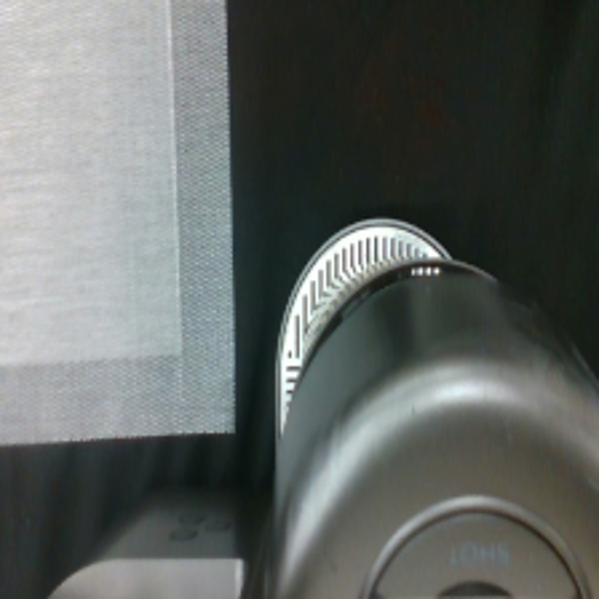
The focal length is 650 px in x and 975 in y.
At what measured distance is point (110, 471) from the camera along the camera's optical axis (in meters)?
0.51

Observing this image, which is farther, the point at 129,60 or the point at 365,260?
the point at 129,60

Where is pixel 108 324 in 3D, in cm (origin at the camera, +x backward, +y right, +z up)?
(-50.4, -15.3, -1.2)

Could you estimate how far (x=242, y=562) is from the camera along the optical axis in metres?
0.36

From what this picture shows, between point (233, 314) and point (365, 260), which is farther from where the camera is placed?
point (233, 314)

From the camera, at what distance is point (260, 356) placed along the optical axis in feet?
1.63

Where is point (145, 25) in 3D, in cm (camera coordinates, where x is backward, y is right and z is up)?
(-49.5, -12.2, 13.7)

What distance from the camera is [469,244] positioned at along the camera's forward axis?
1.597 feet

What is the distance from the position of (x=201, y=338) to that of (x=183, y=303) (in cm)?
2.3

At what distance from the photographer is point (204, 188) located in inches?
19.54

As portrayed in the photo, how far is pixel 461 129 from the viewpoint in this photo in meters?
0.48

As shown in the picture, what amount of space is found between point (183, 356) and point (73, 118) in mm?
145

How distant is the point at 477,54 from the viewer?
483 mm

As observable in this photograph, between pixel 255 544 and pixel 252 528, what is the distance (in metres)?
0.02

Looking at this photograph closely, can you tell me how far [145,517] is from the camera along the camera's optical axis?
1.431ft

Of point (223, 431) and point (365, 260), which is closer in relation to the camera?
point (365, 260)

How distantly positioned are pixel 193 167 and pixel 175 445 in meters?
0.14

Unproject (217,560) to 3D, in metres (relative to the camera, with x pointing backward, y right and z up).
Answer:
(-0.368, -0.051, -0.097)

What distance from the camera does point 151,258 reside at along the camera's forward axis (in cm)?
50.0

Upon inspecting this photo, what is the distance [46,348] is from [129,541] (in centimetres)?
16.0
